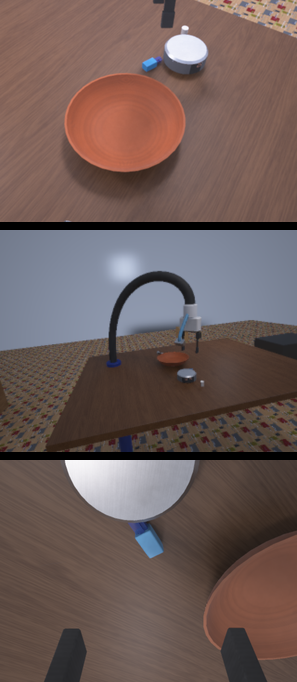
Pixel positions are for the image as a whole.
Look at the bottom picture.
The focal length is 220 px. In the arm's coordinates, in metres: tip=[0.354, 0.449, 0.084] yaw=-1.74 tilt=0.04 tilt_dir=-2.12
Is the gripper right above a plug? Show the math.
Plug: pixel (147, 538)
Where the gripper would land: (146, 529)
Gap right in the image ≈ 0.000 m
Gap up in the image ≈ -0.008 m
Image right, in the arm's axes = (cos(yaw), sin(yaw)) = (cos(-1.74), sin(-1.74)) = (-0.168, -0.986)
Image up, in the arm's axes = (-sin(yaw), cos(yaw)) = (0.986, -0.168)
Move = gap right * image right + gap up * image up = 0.000 * (-0.168, -0.986) + (-0.008) * (0.986, -0.168) = (-0.008, 0.001) m
New position = tip + move = (0.354, 0.449) + (-0.008, 0.001) = (0.346, 0.450) m
Distance to move = sqrt((-0.008)^2 + 0.001^2) = 0.008 m
Lined up (within 0.02 m)? 0.008 < 0.02, so yes
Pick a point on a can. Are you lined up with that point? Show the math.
Can: pixel (130, 469)
Where the gripper would land: (146, 529)
Gap right in the image ≈ -0.010 m
Gap up in the image ≈ 0.054 m
Image right, in the arm's axes = (cos(yaw), sin(yaw)) = (cos(-1.74), sin(-1.74)) = (-0.168, -0.986)
Image up, in the arm's axes = (-sin(yaw), cos(yaw)) = (0.986, -0.168)
Move = gap right * image right + gap up * image up = -0.010 * (-0.168, -0.986) + 0.054 * (0.986, -0.168) = (0.055, 0.001) m
New position = tip + move = (0.354, 0.449) + (0.055, 0.001) = (0.409, 0.450) m
Distance to move = sqrt(0.055^2 + 0.001^2) = 0.055 m
Lined up (within 0.02 m)? 0.055 >= 0.02, so no
